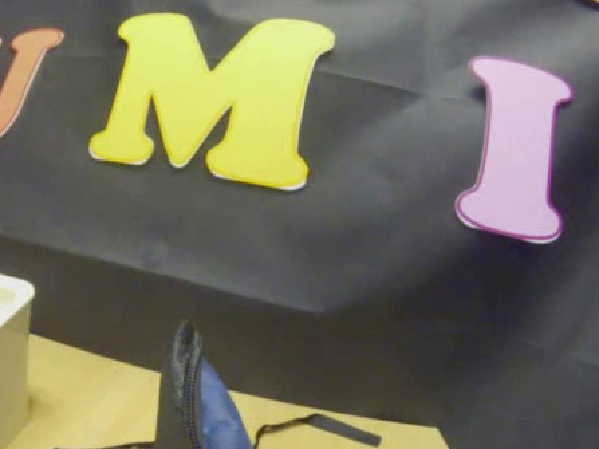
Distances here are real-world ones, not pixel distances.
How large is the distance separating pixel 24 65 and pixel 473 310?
3.064ft

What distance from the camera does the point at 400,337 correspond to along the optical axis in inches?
24.33

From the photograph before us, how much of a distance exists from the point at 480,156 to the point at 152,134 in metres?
0.49

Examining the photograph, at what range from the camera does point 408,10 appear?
0.64m

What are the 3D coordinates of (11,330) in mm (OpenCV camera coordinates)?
(-291, 108, 366)

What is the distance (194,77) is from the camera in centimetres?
66.6

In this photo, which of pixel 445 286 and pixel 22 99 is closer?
pixel 445 286

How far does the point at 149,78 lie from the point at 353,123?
339 millimetres

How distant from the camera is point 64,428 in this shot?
43.4 centimetres

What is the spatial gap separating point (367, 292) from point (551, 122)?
1.334 feet

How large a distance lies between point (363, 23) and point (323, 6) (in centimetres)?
7.5

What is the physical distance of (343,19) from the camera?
25.56 inches

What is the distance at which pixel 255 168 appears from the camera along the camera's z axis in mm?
642

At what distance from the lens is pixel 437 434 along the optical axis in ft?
2.09

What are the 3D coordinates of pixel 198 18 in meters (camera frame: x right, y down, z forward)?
(-0.150, -0.417, 0.677)

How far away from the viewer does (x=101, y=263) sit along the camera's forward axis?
0.65m

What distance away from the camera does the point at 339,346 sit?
0.62 meters

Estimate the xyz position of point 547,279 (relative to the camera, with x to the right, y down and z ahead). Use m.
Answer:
(0.371, 0.068, 0.579)

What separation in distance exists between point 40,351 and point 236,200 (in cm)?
44.1

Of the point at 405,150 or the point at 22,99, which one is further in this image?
the point at 22,99
